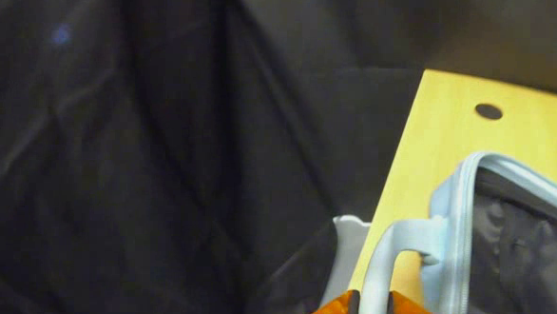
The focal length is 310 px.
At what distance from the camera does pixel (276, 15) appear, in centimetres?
approx. 55.7 centimetres
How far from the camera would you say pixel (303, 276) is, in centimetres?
approx. 88.9 centimetres
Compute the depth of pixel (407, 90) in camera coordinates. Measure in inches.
approx. 23.4 inches
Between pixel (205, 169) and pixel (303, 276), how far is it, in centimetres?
approx. 55.3 centimetres
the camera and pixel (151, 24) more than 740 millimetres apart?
no
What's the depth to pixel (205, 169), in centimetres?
approx. 55.8 centimetres
